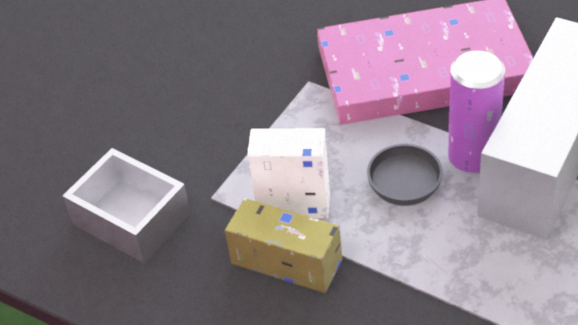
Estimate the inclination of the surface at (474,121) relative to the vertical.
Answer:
0 degrees.
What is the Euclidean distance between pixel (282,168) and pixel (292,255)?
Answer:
8.9 centimeters.
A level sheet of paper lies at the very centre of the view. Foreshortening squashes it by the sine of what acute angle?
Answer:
48 degrees.
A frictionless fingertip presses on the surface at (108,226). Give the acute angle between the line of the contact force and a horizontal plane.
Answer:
0 degrees.
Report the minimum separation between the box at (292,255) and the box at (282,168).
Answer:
1.6 centimeters.
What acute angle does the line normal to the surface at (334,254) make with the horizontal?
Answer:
0 degrees.
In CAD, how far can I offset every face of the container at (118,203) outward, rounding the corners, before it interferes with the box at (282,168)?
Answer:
7.3 centimeters.
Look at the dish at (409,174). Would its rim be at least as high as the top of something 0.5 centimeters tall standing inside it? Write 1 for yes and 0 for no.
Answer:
1
